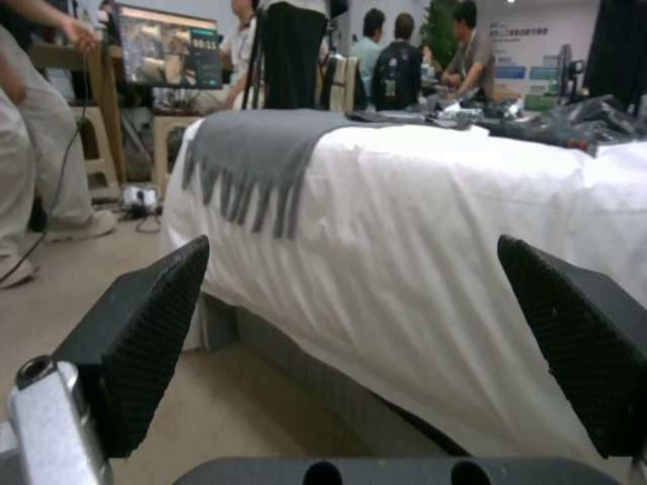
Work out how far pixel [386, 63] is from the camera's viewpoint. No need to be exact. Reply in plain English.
It's about 224 cm away.
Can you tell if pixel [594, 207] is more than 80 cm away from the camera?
No.
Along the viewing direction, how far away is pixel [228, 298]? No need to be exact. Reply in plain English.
The depth is 75 cm.
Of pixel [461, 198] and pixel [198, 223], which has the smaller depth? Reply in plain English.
Pixel [461, 198], it seems.
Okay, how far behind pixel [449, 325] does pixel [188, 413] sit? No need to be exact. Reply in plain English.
28 cm farther.
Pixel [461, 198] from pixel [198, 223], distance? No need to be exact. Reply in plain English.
Approximately 58 cm.
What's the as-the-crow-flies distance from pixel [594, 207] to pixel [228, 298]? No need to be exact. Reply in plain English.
66 cm
